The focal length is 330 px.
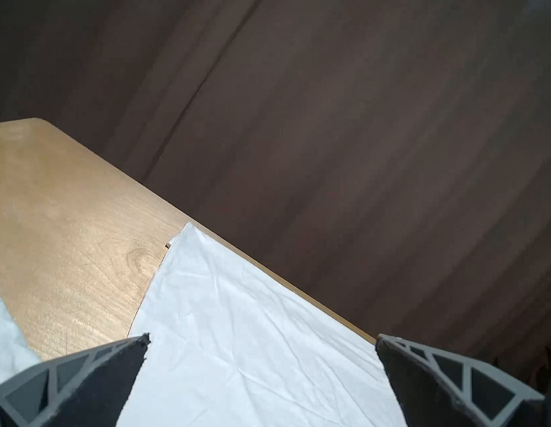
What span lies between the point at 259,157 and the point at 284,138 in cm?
9.6

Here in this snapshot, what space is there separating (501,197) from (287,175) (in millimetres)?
742

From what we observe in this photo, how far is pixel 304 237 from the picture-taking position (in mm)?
1097

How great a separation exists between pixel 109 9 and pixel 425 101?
965 millimetres

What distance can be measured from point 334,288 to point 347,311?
114mm

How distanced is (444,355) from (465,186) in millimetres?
1135

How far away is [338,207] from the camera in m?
1.06

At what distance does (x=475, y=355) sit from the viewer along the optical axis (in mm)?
1263

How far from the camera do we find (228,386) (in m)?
0.27

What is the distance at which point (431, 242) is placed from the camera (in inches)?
43.43

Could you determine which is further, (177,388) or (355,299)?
(355,299)

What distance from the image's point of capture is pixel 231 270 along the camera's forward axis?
0.45 m

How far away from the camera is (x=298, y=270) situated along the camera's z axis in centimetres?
113.7

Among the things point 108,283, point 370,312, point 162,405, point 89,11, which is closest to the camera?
point 162,405

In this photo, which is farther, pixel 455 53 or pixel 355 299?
pixel 355 299

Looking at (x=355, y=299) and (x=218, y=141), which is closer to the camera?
(x=218, y=141)

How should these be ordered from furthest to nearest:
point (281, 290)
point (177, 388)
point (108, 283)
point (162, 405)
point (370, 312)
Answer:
point (370, 312)
point (281, 290)
point (108, 283)
point (177, 388)
point (162, 405)

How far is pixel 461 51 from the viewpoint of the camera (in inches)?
36.57

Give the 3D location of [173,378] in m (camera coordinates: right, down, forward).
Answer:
(-0.083, 0.132, 0.242)

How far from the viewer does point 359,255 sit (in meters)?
1.12

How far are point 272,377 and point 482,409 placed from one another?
290 millimetres

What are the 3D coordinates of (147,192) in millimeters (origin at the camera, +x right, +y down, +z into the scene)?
(-196, -35, 495)

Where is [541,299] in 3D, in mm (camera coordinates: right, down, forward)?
(1111, 336, 1193)
